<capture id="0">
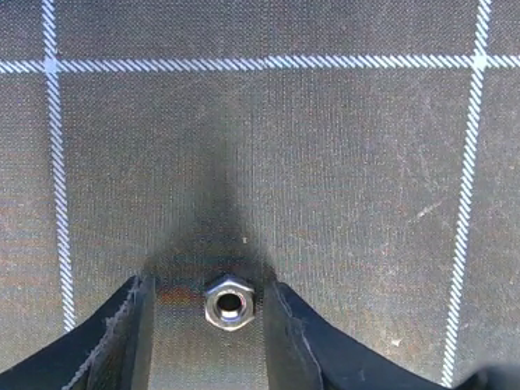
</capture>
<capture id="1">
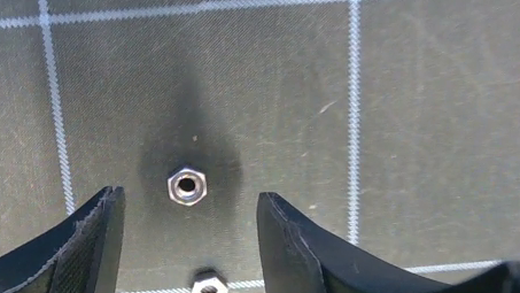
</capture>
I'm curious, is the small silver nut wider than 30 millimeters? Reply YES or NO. NO
